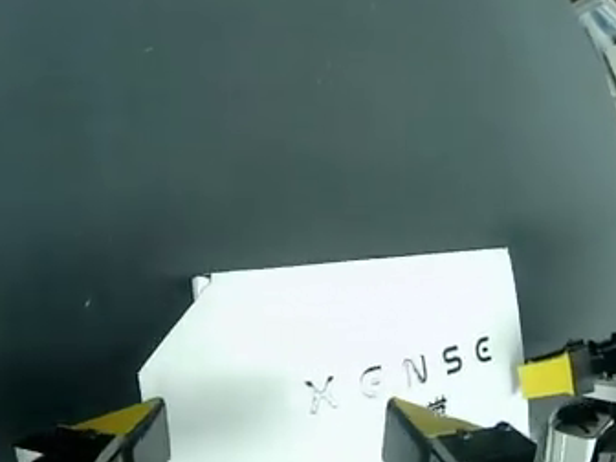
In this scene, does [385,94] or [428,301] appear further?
[385,94]

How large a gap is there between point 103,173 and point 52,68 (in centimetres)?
8.6

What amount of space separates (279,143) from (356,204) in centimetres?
6.2

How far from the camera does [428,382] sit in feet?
0.652

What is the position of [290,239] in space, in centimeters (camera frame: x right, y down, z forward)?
(-1.0, 0.5, 22.6)

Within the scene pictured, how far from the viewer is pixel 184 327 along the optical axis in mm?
160

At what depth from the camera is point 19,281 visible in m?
0.165

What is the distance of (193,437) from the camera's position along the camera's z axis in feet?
0.488

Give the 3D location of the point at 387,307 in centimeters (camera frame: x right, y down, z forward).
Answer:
(4.2, 3.9, 19.8)

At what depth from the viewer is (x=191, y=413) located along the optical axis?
0.151 m

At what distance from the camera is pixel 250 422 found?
15.9 cm

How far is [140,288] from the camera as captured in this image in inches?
7.47

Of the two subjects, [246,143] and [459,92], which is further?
[459,92]

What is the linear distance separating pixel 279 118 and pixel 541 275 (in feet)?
0.884

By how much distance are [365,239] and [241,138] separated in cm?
9.9

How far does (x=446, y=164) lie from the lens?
0.283 meters

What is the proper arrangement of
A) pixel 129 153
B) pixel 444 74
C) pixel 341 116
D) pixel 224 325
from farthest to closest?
pixel 444 74, pixel 341 116, pixel 129 153, pixel 224 325

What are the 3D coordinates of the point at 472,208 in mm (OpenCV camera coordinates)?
(129, -20, 286)

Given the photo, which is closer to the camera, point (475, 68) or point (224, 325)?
point (224, 325)

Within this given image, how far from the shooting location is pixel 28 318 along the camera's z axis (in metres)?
0.163

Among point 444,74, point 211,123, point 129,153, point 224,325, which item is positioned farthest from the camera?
point 444,74

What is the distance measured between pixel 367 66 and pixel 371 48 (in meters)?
0.021

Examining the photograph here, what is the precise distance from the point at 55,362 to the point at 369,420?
170 mm
